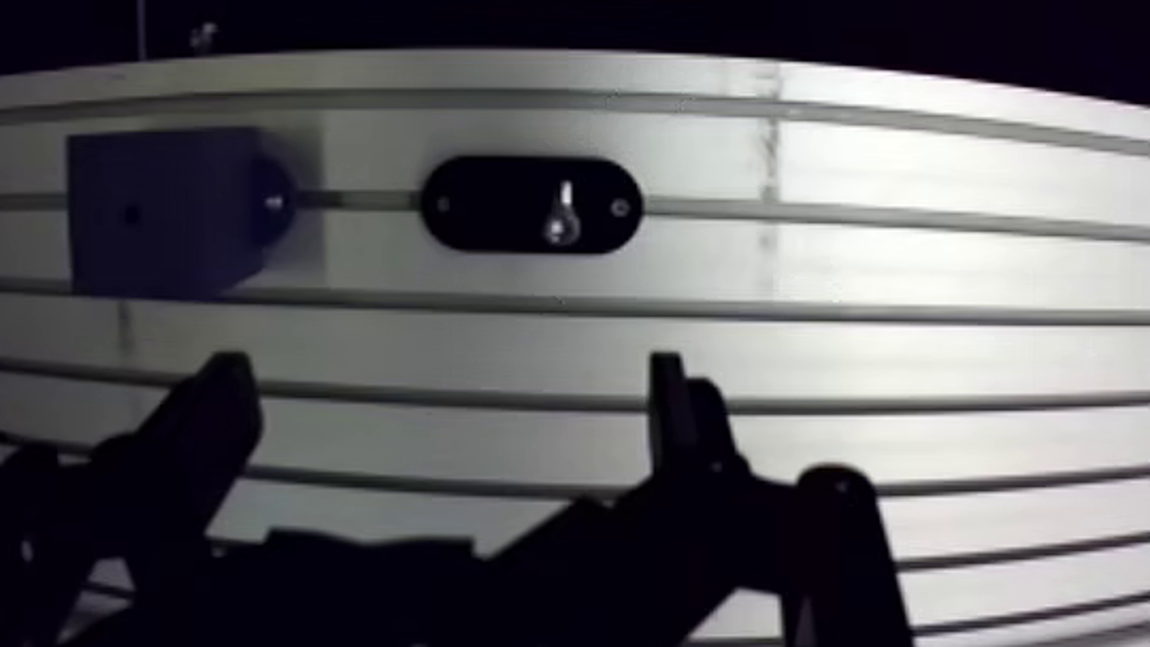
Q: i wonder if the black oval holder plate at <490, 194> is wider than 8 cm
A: no
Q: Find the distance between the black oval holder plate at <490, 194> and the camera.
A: 38.0 cm
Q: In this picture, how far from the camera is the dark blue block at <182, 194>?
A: 31.7 cm
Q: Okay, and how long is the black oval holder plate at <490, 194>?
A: 10.4 cm
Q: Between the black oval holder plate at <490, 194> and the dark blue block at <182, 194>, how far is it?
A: 14.3 cm
